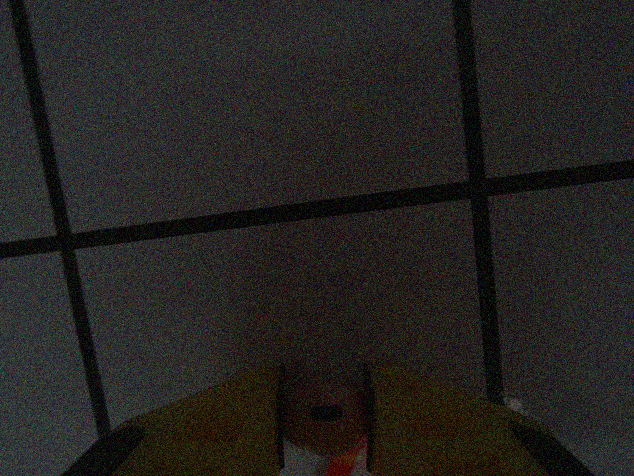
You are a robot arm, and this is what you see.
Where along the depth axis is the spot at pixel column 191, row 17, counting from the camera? Measured from the camera, the spot at pixel column 191, row 17 is 3.5 in away.
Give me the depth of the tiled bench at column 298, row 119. The camera sees the tiled bench at column 298, row 119 at a depth of 3.5 in.
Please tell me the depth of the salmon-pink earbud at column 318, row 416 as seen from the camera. Looking through the camera, the salmon-pink earbud at column 318, row 416 is about 3.3 in away.
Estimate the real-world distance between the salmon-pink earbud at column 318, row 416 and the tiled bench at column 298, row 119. Straight-line distance, the salmon-pink earbud at column 318, row 416 to the tiled bench at column 298, row 119: 2.6 in.
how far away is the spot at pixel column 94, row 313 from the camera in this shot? Relative to the camera, the spot at pixel column 94, row 313 sits at a depth of 3.9 in.
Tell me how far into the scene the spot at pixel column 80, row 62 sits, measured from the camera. The distance between the camera and the spot at pixel column 80, row 62 comes out to 3.6 in.
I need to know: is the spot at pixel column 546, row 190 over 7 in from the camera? no
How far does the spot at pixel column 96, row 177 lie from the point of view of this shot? The camera depth at the spot at pixel column 96, row 177 is 3.7 in.
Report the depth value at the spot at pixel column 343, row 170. From the look of it, the spot at pixel column 343, row 170 is 3.5 in from the camera.
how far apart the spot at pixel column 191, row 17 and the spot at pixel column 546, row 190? The straight-line distance between the spot at pixel column 191, row 17 and the spot at pixel column 546, row 190 is 3.5 in.
